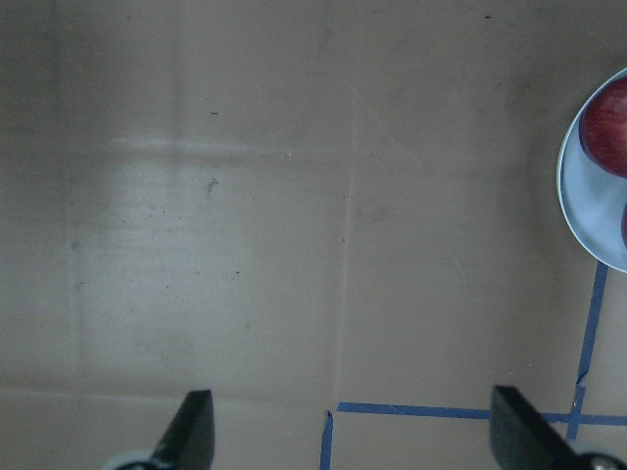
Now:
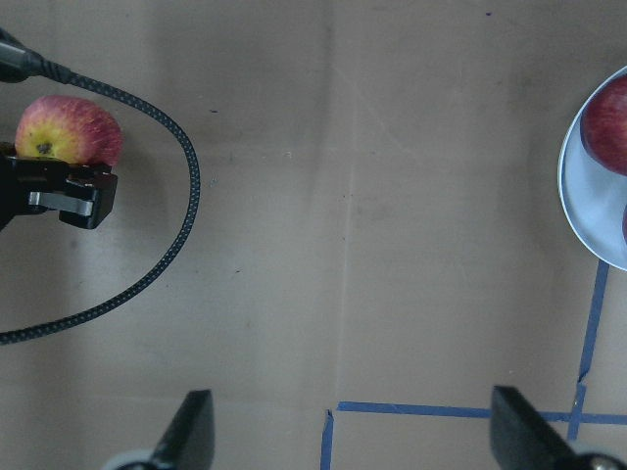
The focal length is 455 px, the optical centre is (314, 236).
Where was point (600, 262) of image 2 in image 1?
[598, 264]
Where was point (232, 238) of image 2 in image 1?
[232, 239]
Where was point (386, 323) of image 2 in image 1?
[385, 324]
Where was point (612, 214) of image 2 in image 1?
[611, 216]
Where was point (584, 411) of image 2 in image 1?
[583, 412]
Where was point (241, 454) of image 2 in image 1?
[240, 455]
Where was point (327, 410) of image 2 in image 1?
[327, 411]
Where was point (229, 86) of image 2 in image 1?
[230, 88]
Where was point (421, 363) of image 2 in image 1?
[421, 364]
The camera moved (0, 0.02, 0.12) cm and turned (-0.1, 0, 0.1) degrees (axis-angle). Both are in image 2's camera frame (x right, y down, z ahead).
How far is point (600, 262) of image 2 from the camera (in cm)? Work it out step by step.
Match in image 1: (598, 264)
Lens distortion: small
With the camera's turn undone = (598, 264) rotated by (0.1, 0, -0.1) degrees = (598, 263)
Disparity in x = 598 − 600 = -2 px, too small to triangulate
Depth ≈ 40.7 cm
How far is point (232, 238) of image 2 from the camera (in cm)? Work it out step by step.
Match in image 1: (232, 239)
Lens distortion: small
With the camera's turn undone = (232, 239) rotated by (0.1, 0, -0.1) degrees = (232, 238)
Disparity in x = 232 − 232 = 0 px, too small to triangulate
Depth ≈ 40.7 cm
